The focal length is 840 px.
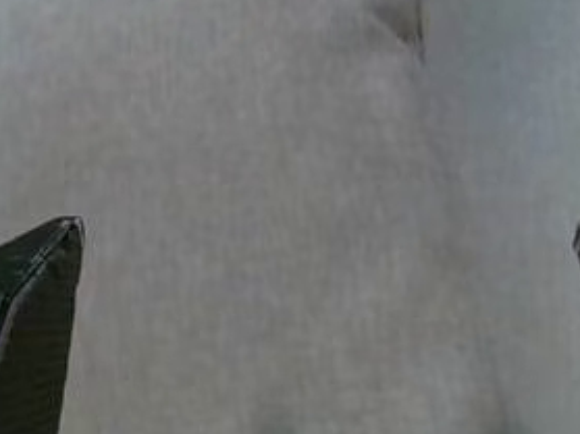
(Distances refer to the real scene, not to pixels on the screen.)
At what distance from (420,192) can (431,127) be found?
0.030m

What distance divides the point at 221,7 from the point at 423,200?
13.5 centimetres

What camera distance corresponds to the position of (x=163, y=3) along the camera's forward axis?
0.400m

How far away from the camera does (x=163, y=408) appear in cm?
33.5

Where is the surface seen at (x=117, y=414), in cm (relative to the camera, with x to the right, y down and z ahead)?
(-6.9, 7.7, 34.0)

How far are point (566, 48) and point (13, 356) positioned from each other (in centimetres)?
31.5

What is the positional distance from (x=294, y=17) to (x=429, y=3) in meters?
0.061

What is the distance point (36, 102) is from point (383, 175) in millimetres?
187

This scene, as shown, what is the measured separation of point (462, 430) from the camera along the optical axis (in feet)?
0.994

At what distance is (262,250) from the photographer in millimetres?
343

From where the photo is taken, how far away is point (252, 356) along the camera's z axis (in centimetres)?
33.0

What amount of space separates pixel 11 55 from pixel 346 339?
245 mm

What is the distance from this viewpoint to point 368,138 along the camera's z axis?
0.346 m

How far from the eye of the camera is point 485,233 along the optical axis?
32.5cm

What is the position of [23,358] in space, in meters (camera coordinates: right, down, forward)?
(-0.028, 0.015, 0.088)

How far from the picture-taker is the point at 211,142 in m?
0.368

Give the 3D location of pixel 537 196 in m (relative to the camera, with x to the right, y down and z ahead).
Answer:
(0.095, -0.009, 0.330)

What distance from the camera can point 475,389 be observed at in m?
0.307
